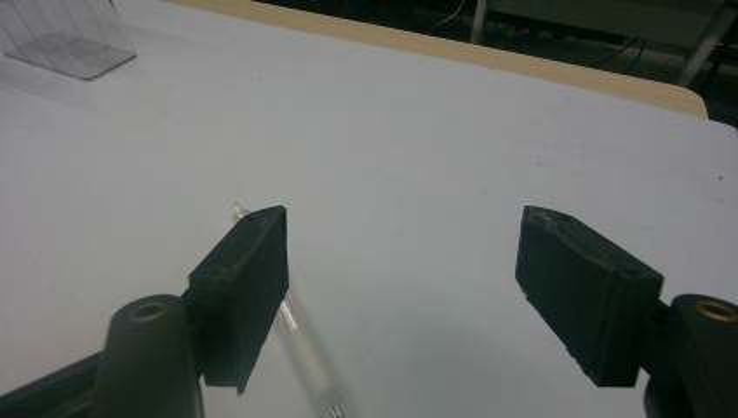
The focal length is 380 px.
- Camera distance of point (326, 220)?
- 23.3 centimeters
- For this photo, is point (174, 112) or point (683, 23) closer to the camera?
- Point (174, 112)
- When you look at this photo, can you tell me which of the two, point (420, 128) or point (538, 33), is positioned farther away from the camera that took it?
- Point (538, 33)
- Find out if point (610, 391) is farther than 28 centimeters from the camera
- No
